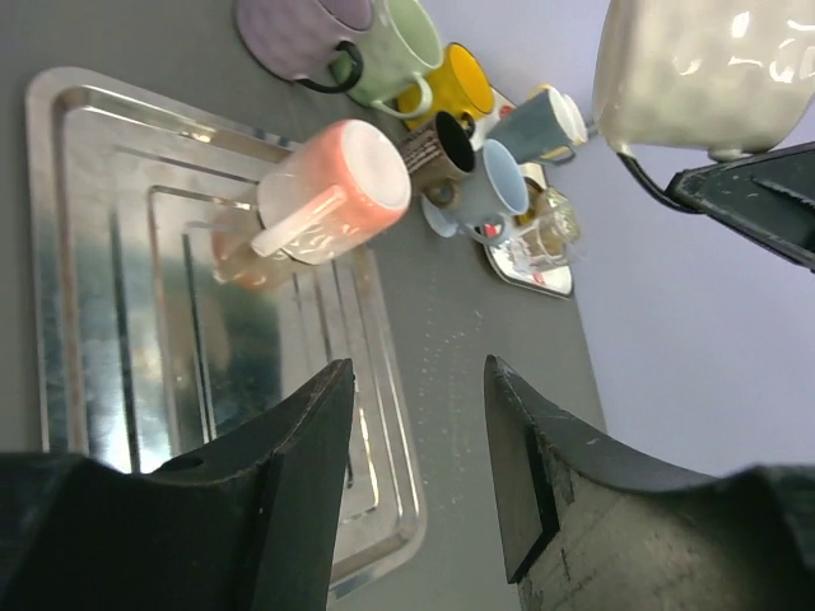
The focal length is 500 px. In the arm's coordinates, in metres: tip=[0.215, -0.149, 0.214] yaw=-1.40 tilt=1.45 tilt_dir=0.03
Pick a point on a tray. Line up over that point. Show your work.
Tray: at (162, 353)
Spot straight below the gripper: (137, 463)
Offset right in the picture: about -0.003 m
Offset up in the picture: about 0.063 m
Picture right, in the arm's axes = (cos(yaw), sin(yaw)) = (cos(-1.40), sin(-1.40)) = (0.170, -0.985)
Picture up, in the arm's axes = (-sin(yaw), cos(yaw)) = (0.985, 0.170)
Move = offset right * picture right + offset up * picture up = -0.003 * (0.170, -0.985) + 0.063 * (0.985, 0.170) = (0.062, 0.014) m
New position = tip + move = (0.215, -0.149) + (0.062, 0.014) = (0.277, -0.135) m
Distance to move = sqrt(0.062^2 + 0.014^2) = 0.064 m
Lined up before the move (within 0.02 m)? 0.064 >= 0.02, so no
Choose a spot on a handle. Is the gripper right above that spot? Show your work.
Handle: at (275, 236)
Spot straight below the gripper: (137, 463)
Offset right in the picture: about 0.033 m
Offset up in the picture: about 0.149 m
Picture right, in the arm's axes = (cos(yaw), sin(yaw)) = (cos(-1.40), sin(-1.40)) = (0.170, -0.985)
Picture up, in the arm's axes = (-sin(yaw), cos(yaw)) = (0.985, 0.170)
Move = offset right * picture right + offset up * picture up = 0.033 * (0.170, -0.985) + 0.149 * (0.985, 0.170) = (0.152, -0.007) m
New position = tip + move = (0.215, -0.149) + (0.152, -0.007) = (0.367, -0.156) m
Distance to move = sqrt(0.152^2 + (-0.007)^2) = 0.152 m
Lined up (within 0.02 m)? 0.152 >= 0.02, so no
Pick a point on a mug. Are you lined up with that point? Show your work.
Mug: at (296, 37)
Spot straight below the gripper: (137, 463)
Offset right in the picture: about 0.011 m
Offset up in the picture: about 0.333 m
Picture right, in the arm's axes = (cos(yaw), sin(yaw)) = (cos(-1.40), sin(-1.40)) = (0.170, -0.985)
Picture up, in the arm's axes = (-sin(yaw), cos(yaw)) = (0.985, 0.170)
Move = offset right * picture right + offset up * picture up = 0.011 * (0.170, -0.985) + 0.333 * (0.985, 0.170) = (0.330, 0.046) m
New position = tip + move = (0.215, -0.149) + (0.330, 0.046) = (0.545, -0.103) m
Distance to move = sqrt(0.330^2 + 0.046^2) = 0.333 m
Lined up (within 0.02 m)? 0.333 >= 0.02, so no
